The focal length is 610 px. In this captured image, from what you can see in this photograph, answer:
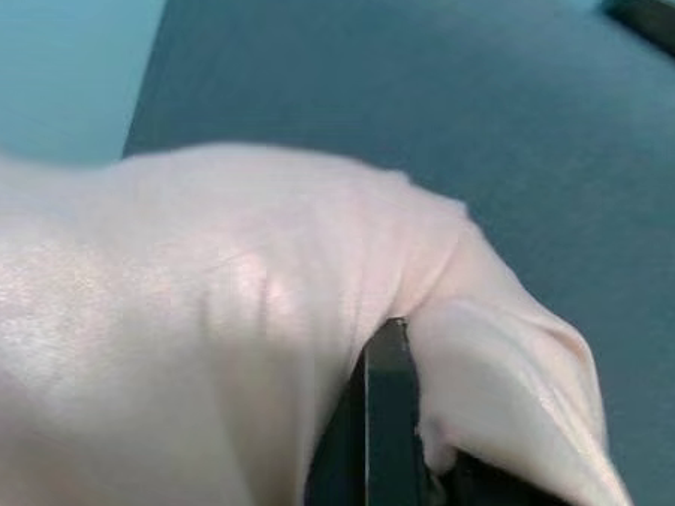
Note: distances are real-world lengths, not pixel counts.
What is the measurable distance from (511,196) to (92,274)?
0.205m

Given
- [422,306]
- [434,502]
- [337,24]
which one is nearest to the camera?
[434,502]

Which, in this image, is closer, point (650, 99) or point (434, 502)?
point (434, 502)

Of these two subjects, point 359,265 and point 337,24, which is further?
point 337,24

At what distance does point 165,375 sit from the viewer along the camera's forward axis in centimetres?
7.9

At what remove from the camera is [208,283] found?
88 mm

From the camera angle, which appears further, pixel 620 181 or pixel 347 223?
pixel 620 181

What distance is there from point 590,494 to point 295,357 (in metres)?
0.041

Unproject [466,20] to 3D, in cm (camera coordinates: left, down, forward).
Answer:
(-4.9, -8.8, 22.9)

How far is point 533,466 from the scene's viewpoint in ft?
0.211

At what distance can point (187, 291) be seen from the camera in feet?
0.282

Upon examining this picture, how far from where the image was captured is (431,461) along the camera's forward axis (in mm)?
68

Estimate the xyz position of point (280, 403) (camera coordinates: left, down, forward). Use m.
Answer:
(0.007, 0.020, 0.081)

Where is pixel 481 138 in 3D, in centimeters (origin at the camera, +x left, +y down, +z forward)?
(-5.9, -4.7, 24.7)

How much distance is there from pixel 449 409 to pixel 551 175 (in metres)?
0.202

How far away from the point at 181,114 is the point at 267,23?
0.055 meters

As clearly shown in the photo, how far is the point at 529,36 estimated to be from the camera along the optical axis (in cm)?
23.0

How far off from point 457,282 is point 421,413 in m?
0.037

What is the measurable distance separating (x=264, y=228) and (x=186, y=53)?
17.1 centimetres

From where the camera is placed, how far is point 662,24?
266 millimetres

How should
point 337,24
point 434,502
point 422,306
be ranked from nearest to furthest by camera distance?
point 434,502
point 422,306
point 337,24

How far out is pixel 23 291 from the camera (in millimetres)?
78

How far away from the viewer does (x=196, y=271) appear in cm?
8.9
